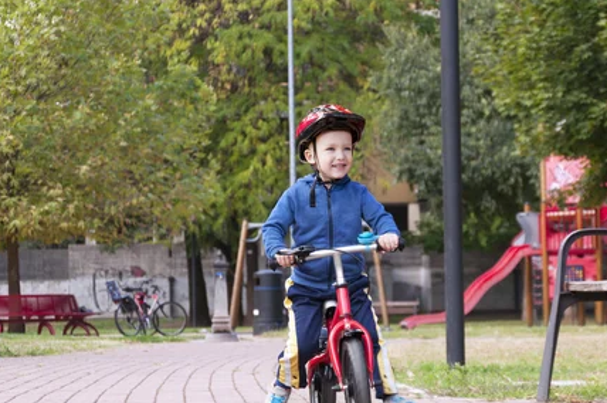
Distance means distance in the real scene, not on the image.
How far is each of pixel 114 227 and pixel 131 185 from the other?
91cm

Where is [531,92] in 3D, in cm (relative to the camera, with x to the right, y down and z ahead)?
(404, -193, 2633)

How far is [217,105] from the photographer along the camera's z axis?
37.5m

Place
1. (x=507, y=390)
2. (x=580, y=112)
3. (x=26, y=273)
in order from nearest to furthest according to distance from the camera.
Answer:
(x=507, y=390), (x=580, y=112), (x=26, y=273)

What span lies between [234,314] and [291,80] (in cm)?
664

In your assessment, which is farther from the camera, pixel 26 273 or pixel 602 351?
pixel 26 273

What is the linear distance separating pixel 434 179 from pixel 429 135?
1.22 metres

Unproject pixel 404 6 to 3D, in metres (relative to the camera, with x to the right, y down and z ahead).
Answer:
(2.71, -5.22, 39.70)

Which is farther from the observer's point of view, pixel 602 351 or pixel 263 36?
pixel 263 36

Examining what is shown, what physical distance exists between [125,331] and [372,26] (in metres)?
13.1

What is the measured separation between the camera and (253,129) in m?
36.9

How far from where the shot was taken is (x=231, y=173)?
37530mm

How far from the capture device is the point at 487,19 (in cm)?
3901

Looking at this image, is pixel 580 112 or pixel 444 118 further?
pixel 580 112

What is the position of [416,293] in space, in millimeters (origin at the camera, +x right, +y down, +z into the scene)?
(3534, 2867, 46569)

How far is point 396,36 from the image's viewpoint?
126 ft

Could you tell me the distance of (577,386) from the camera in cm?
975

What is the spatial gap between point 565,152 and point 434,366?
15163mm

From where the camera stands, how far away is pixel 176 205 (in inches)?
1227

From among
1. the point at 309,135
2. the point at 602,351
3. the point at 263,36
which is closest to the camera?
the point at 309,135

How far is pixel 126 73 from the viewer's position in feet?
97.3

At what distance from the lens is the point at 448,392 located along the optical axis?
9513 millimetres

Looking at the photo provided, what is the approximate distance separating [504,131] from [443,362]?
83.8 ft
